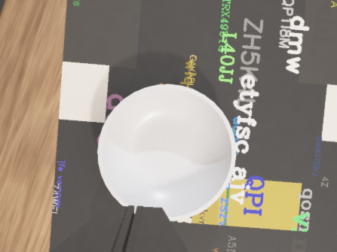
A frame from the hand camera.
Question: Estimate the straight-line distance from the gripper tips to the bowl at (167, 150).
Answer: Around 5.1 inches, I'd say.

